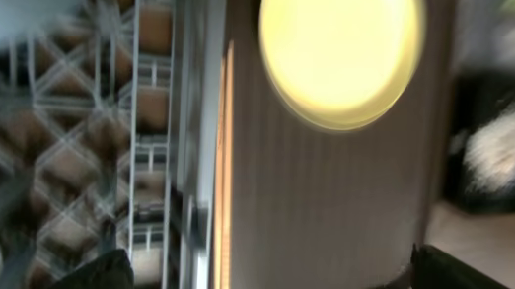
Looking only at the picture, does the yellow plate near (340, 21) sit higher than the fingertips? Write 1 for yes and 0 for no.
1.
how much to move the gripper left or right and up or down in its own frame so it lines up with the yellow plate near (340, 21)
7.3cm right, then 4.9cm up.
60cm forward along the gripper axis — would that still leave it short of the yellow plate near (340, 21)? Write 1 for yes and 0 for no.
0
